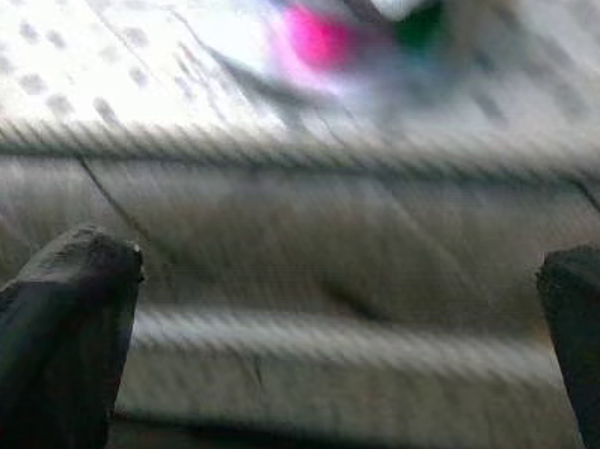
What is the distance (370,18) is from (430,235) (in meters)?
0.065

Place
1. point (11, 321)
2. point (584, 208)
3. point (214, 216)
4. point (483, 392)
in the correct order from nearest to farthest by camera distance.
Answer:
point (11, 321), point (584, 208), point (214, 216), point (483, 392)

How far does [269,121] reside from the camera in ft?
0.612

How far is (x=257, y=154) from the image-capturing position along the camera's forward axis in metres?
0.183

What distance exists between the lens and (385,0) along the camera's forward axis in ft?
0.586

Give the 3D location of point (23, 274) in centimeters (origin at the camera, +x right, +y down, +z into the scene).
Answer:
(-3.5, 0.6, 7.7)

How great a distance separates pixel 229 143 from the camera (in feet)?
0.608

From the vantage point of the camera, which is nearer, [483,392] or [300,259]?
[300,259]

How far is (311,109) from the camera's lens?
7.33 inches

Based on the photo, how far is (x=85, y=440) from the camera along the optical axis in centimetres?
7.7

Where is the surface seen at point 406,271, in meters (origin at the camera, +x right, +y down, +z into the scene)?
(0.032, 0.014, 0.185)

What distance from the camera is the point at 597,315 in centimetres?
8.3

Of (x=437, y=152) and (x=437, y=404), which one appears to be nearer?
(x=437, y=152)

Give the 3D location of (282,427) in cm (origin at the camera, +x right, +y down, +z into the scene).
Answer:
(-0.9, 10.6, 31.9)

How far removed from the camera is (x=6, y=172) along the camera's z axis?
0.204 m

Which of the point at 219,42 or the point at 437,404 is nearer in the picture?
the point at 219,42

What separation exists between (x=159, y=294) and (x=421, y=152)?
102 millimetres

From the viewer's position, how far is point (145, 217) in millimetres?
196

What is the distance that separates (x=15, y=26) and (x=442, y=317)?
0.627 feet

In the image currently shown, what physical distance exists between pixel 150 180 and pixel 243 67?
0.152ft

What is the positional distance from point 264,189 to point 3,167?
9.1cm

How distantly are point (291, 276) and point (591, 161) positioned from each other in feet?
0.303

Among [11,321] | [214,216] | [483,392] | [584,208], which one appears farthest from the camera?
[483,392]
